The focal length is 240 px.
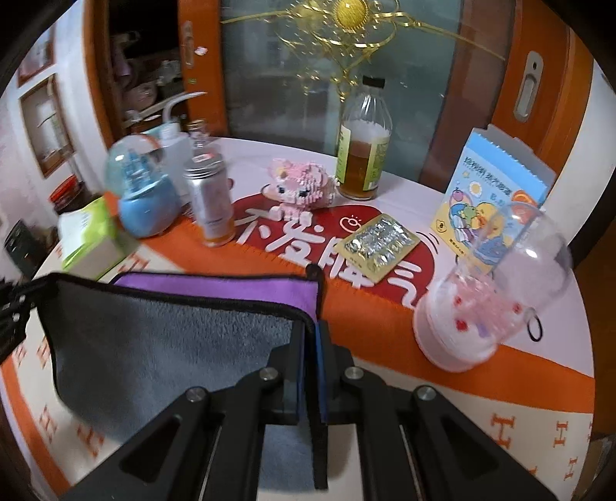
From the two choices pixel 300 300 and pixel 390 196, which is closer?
pixel 300 300

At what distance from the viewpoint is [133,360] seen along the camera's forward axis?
0.15m

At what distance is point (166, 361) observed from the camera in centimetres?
14.1

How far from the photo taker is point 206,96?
46.7cm

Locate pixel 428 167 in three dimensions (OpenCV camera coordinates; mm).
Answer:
(272, -220, 453)

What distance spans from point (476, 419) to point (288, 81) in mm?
672

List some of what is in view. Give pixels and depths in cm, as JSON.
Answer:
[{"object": "pink block toy", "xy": [300, 185], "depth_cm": 28.4}, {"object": "blister pack", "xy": [380, 242], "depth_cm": 30.1}, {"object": "picture box", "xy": [496, 200], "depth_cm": 21.4}, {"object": "bottle", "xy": [362, 146], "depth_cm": 29.1}, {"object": "pink domed globe", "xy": [492, 292], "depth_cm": 14.7}]

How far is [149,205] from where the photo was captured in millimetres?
263

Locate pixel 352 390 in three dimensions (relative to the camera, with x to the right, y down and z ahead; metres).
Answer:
(0.015, 0.043, 0.072)

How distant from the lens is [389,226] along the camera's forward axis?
0.32 metres

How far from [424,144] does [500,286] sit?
1.323 ft

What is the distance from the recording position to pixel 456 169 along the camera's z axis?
0.825 ft

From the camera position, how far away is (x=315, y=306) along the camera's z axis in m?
0.24

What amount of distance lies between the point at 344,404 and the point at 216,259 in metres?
0.25

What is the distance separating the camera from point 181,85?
40.23 inches

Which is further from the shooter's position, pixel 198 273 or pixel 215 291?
pixel 198 273

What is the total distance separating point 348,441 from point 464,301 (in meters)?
0.16
